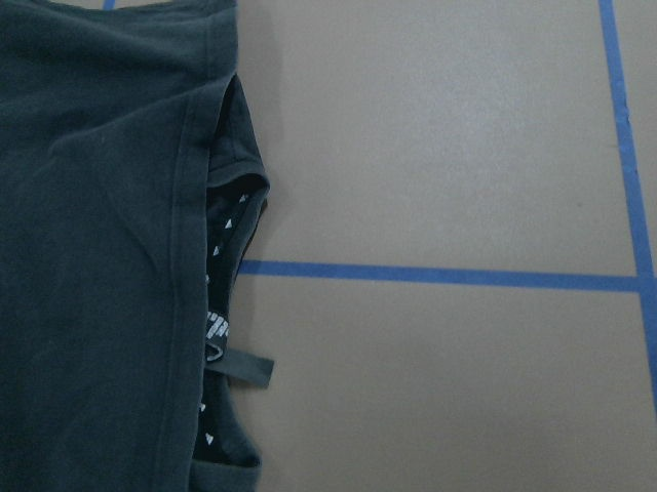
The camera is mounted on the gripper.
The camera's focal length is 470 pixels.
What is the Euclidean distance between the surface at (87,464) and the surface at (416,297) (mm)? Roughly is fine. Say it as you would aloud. two hundred fifteen millimetres
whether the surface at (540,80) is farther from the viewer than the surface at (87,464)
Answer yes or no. yes
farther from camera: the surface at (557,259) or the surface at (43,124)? the surface at (43,124)
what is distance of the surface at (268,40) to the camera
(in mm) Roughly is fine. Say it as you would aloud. three hundred seventy-four millimetres
